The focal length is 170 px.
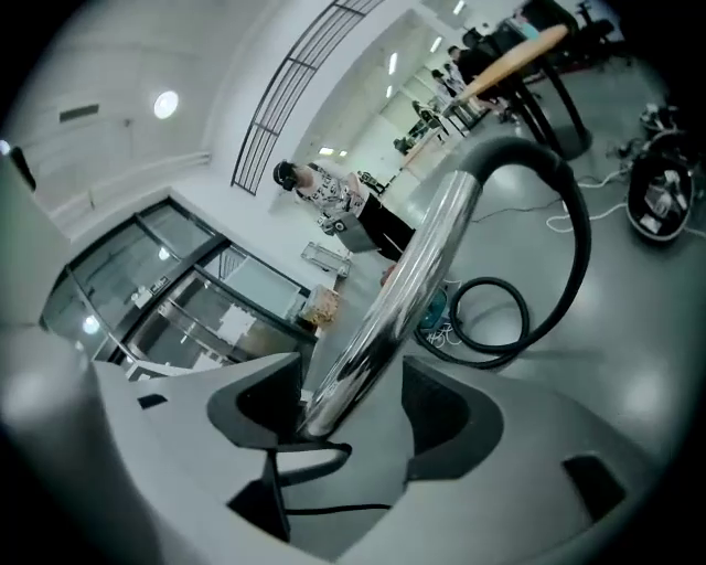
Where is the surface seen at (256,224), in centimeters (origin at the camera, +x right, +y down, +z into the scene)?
(-202.0, -114.3, 331.9)

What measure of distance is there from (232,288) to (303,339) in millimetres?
1526

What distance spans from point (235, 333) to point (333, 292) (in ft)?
6.144

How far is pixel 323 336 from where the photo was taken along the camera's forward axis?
2.844 m

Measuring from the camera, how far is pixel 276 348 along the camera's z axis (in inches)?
96.12

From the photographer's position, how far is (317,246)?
3.935 m

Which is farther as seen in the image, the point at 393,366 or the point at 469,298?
the point at 393,366

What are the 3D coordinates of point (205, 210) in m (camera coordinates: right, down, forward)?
(-2.916, -1.356, 2.661)

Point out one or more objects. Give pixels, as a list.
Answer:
- hose (581, 248)

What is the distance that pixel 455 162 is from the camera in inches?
79.38

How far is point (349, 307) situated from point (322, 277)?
1265 mm

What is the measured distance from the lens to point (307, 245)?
12.618ft

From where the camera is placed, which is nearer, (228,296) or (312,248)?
(228,296)

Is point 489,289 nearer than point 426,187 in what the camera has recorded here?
Yes

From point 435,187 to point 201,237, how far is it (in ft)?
14.808

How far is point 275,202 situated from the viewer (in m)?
3.780

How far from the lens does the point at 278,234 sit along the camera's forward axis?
3.552m

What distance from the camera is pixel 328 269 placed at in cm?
376.0
